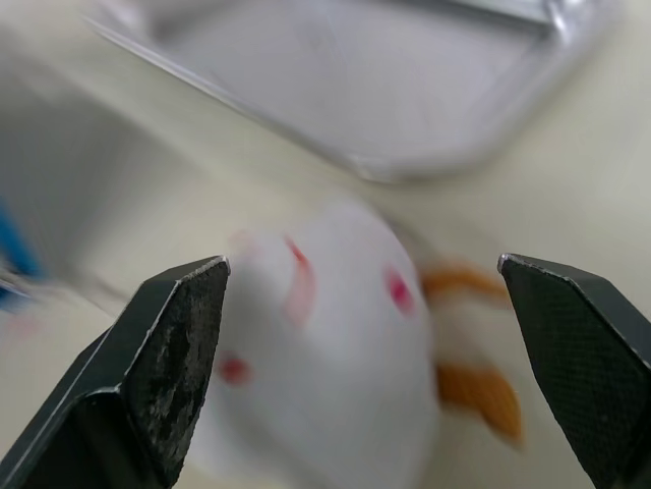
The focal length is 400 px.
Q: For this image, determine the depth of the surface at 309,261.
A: I'd say 12.3 cm.
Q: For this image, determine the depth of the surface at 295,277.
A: I'd say 11.4 cm.
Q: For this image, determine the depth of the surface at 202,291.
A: I'd say 8.3 cm.
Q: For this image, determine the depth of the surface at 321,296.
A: I'd say 10.8 cm.
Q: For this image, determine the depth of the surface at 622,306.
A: I'd say 6.7 cm.
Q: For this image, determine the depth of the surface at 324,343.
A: I'd say 9.8 cm.
